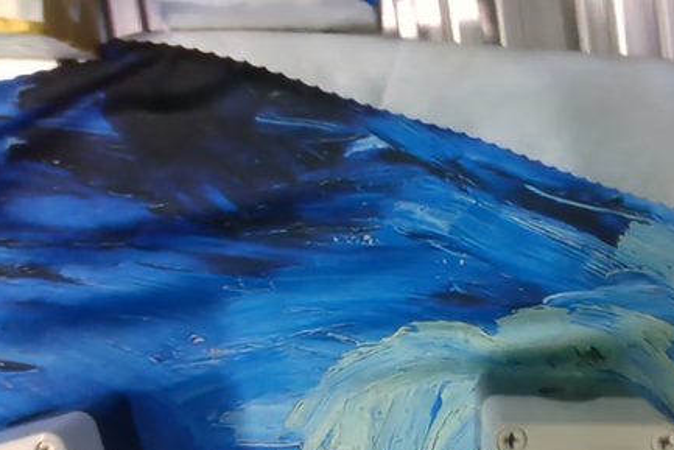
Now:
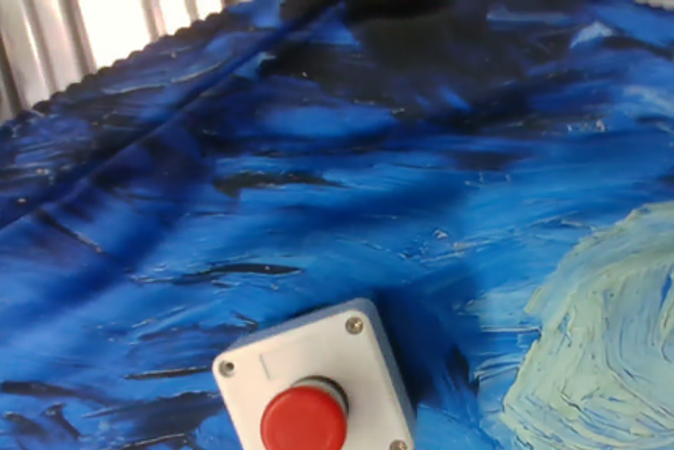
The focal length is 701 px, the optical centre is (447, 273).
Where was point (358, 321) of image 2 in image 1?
[50, 446]
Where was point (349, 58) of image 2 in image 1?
[106, 148]
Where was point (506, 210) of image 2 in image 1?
[269, 319]
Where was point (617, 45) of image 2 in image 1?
[391, 159]
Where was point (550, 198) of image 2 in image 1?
[316, 309]
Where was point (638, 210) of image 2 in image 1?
[406, 328]
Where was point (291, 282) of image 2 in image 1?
[28, 381]
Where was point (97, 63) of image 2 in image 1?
out of view
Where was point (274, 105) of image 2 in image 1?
[21, 191]
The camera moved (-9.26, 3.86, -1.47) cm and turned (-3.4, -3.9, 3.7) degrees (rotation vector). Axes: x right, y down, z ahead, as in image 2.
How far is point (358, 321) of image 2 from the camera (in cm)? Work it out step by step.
Match in image 1: (50, 446)
Lens distortion: small
Corrected for the turn = (50, 446) rotated by (3.4, 3.9, -3.7) degrees = (125, 420)
Shift in x = 125 - 358 = -233 px
Pixels from centre = 125 - 447 = -322 px
Depth = (focal length * move right - pixels from centre * move ahead) / shift = (701 * (-9.26) - (-322) * (-1.47)) / (-233) = (-6491.26 - 473.34) / (-233) = -6964.6 / (-233) = 29.9 cm
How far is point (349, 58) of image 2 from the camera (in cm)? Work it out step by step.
Match in image 1: (106, 148)
Lens distortion: small
Corrected for the turn = (106, 148) rotated by (3.4, 3.9, -3.7) degrees = (151, 130)
Shift in x = 151 - 349 = -198 px
Pixels from centre = 151 - 447 = -296 px
Depth = (focal length * move right - pixels from centre * move ahead) / shift = (701 * (-9.26) - (-296) * (-1.47)) / (-198) = (-6491.26 - 435.12) / (-198) = -6926.38 / (-198) = 35.0 cm
